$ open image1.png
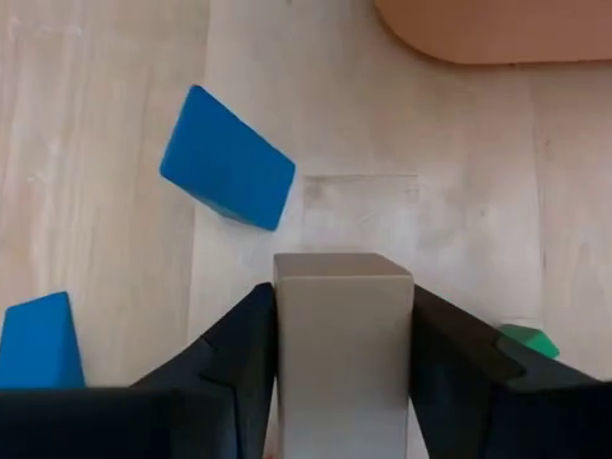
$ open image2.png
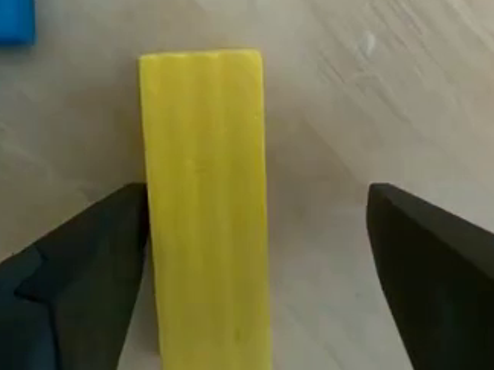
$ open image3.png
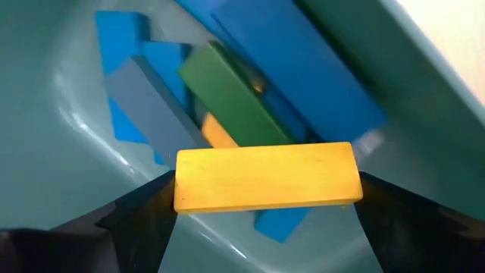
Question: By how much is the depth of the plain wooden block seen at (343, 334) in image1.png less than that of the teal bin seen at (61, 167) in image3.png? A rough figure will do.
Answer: 7 centimetres

